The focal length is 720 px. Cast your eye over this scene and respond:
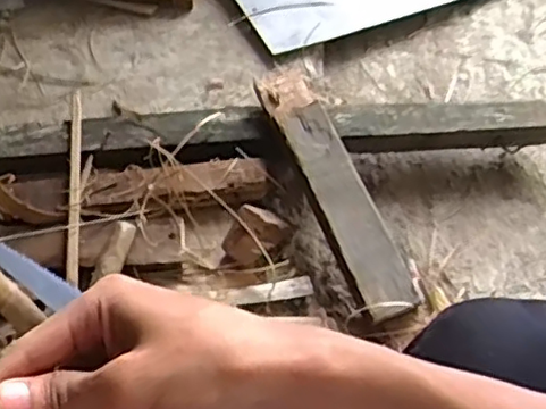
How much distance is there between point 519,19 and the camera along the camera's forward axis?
123.2 centimetres

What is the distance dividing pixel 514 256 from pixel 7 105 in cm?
74.6

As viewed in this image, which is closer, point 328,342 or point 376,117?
point 328,342

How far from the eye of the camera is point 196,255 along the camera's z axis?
0.93 metres

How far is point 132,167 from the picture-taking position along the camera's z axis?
3.130ft

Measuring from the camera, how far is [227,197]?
3.102ft

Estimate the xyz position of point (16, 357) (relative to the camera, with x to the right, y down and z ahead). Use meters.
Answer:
(-0.104, 0.062, 0.285)

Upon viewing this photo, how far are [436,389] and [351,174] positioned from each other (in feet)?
2.11

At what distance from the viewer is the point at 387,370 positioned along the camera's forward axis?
0.952ft

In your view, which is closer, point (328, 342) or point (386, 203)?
point (328, 342)

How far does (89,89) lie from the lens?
1.06 m

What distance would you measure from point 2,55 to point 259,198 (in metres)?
0.49

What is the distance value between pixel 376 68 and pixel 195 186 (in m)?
0.39

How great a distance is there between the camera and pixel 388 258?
895 millimetres

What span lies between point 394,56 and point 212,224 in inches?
17.47

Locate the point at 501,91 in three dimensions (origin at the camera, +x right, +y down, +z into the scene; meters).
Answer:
(0.346, -0.176, 1.156)

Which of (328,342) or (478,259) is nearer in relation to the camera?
(328,342)

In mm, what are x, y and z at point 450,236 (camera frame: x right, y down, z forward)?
(230, 41, 999)

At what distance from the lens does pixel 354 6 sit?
1.17 metres

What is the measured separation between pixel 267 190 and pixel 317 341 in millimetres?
672

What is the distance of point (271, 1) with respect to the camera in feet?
3.77
